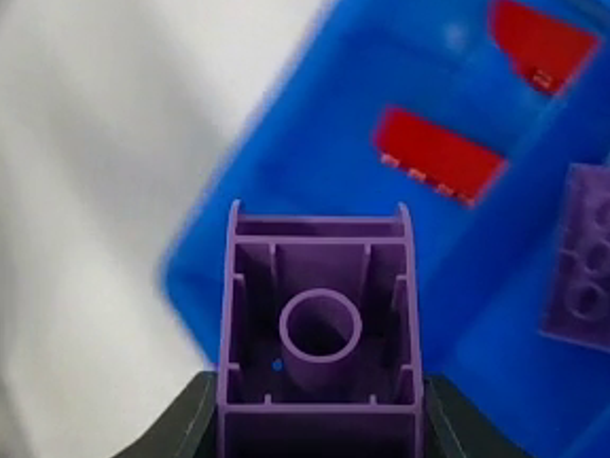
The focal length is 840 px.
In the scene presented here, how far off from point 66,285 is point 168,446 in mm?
463

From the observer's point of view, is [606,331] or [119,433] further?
[119,433]

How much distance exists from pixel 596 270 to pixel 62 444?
362mm

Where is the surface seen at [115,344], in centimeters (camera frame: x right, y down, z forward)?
(-11.3, 7.0, 50.2)

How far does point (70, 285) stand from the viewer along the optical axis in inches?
21.37

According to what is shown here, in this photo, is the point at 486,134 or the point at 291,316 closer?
the point at 291,316

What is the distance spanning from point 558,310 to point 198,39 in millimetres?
291

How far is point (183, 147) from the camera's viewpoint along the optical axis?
49.3cm

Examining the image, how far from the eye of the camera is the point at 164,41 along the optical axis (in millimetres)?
523

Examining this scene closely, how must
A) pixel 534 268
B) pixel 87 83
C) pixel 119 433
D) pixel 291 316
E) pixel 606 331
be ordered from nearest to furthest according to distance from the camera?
pixel 291 316, pixel 606 331, pixel 534 268, pixel 119 433, pixel 87 83

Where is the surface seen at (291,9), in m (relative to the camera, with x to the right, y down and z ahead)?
(-0.007, -0.117, 0.454)

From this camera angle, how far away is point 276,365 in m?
0.147

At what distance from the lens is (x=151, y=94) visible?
0.522 meters

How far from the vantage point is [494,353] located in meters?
0.335

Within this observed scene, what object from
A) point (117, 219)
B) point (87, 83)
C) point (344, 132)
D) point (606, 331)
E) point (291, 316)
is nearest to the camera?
point (291, 316)

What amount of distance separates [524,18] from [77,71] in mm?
357

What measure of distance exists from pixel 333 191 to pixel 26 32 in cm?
36.6

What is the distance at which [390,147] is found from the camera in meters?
0.350

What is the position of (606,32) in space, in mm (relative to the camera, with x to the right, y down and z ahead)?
(107, -69, 295)

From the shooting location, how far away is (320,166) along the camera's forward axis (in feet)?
1.173

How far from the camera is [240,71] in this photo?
47.2cm

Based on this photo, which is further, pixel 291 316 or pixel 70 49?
pixel 70 49
